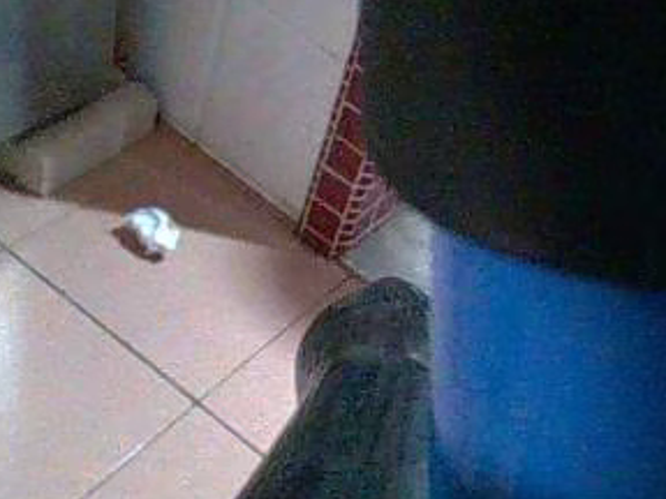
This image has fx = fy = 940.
Report the depth value at the spot at (45,389). Reply in plain English.
Approximately 0.974m.
Work out how far the spot at (156,128) is from the camera's viewpoint. Reply in plain English.
Its depth is about 1.286m.
please estimate depth for the spot at (93,324)
Reply in plain English.
Estimated at 1.040m.
Tell me the distance between the spot at (156,128) and the spot at (93,324). Reply in plain English.
Around 0.344m, point to point.
Which has the lower depth value, the spot at (72,192) or the spot at (160,428)? Reply in plain English.
The spot at (160,428) sits closer.
Tell me the distance from the camera to the spot at (10,216). Reply in plain English.
I'd estimate 1.120m.
What's the range from the camera to the spot at (167,345)? Reply in plain English.
Around 1.040m.
